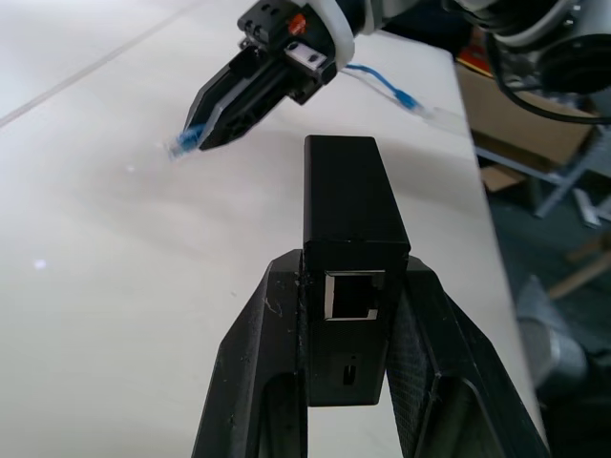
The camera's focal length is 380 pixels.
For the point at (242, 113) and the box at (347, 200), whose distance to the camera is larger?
The point at (242, 113) is further away.
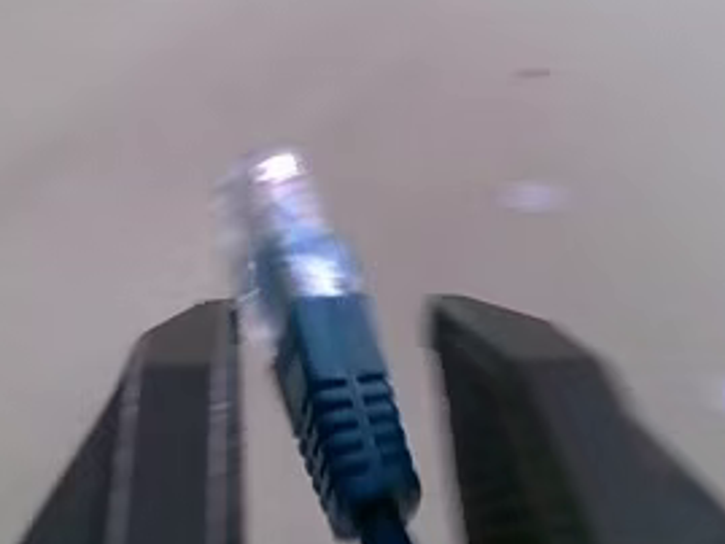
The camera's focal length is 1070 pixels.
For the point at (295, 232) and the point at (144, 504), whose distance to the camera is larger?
The point at (295, 232) is further away.
